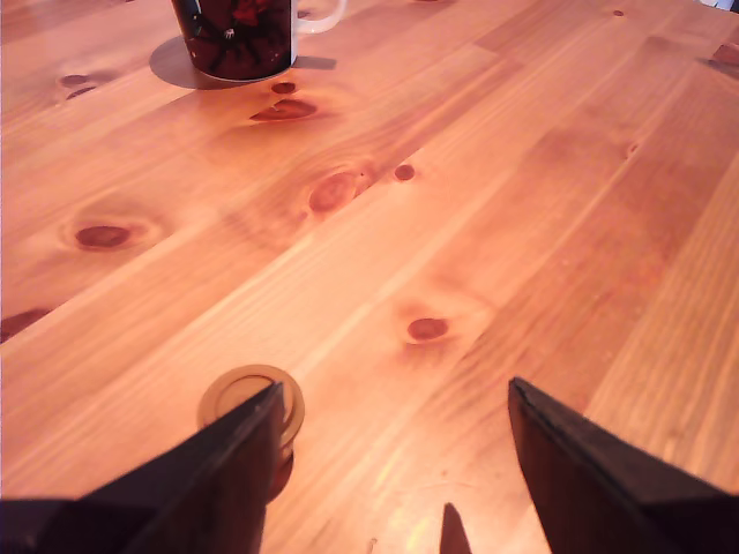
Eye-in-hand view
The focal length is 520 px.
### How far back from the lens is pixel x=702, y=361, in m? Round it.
0.20 metres

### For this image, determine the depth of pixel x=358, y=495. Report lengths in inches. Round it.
7 inches

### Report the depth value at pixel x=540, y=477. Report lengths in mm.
110 millimetres

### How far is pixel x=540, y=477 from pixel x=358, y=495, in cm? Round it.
7 centimetres

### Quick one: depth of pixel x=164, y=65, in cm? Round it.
34 centimetres

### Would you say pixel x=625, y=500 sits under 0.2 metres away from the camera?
yep

